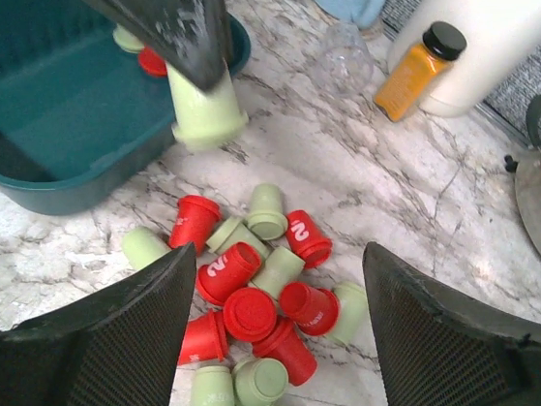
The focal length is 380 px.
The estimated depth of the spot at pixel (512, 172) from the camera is 0.467m.
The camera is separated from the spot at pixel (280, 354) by 0.259m.
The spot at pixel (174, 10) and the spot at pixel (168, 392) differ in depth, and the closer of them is the spot at pixel (168, 392).
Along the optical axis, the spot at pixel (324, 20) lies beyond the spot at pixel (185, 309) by 0.370m.
